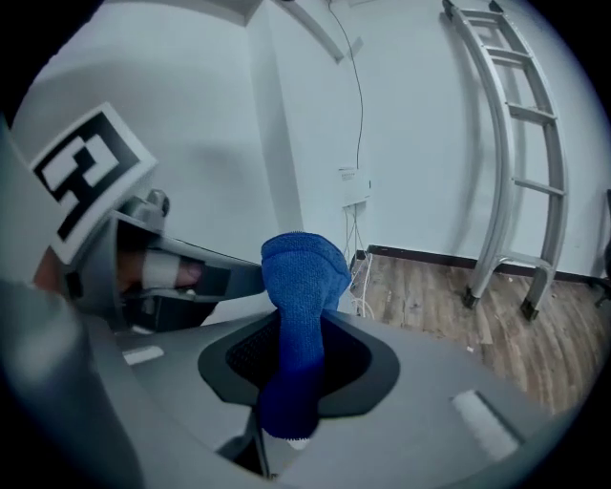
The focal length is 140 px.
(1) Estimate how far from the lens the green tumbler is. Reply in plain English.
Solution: I don't see a green tumbler.
(2) Of the two, pixel (326,133) and pixel (413,287), which one is farther back? Reply in plain English.
Solution: In terms of distance to the camera, between pixel (326,133) and pixel (413,287) the larger belongs to pixel (413,287).
(3) which one is more distant pixel (258,155) or the blue cloth
Reply in plain English.
Solution: When pixel (258,155) and the blue cloth are compared by camera distance, the farther is pixel (258,155).
